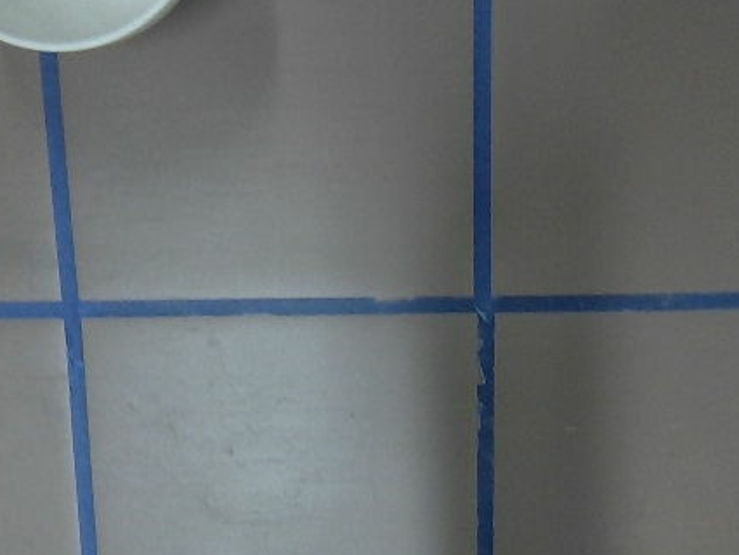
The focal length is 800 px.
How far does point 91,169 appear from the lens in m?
0.456

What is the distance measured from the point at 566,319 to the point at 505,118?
120 millimetres

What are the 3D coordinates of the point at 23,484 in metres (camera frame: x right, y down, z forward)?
(-0.207, 0.124, 0.479)

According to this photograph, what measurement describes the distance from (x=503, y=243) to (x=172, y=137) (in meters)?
0.196

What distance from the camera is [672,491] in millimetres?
476

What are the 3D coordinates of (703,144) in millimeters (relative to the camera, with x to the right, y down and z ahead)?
(186, -74, 450)

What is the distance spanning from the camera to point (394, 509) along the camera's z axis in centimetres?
47.9

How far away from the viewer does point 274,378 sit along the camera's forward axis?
0.469m

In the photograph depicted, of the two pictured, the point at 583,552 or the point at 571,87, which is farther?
the point at 583,552

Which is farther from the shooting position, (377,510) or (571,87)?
(377,510)

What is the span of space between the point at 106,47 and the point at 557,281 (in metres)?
0.284

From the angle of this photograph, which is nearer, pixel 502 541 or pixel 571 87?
pixel 571 87

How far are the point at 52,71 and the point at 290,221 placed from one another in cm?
15.5

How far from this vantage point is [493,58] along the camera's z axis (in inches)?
17.55

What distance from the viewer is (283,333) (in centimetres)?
46.6

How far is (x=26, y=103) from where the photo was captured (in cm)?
45.3

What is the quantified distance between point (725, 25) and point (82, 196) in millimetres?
369

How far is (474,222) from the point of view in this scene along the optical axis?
0.457 meters

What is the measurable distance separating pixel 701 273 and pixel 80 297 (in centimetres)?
35.6

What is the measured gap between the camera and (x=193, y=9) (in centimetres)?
44.6

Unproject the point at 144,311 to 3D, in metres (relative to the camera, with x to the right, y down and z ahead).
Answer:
(-0.130, 0.020, 0.465)
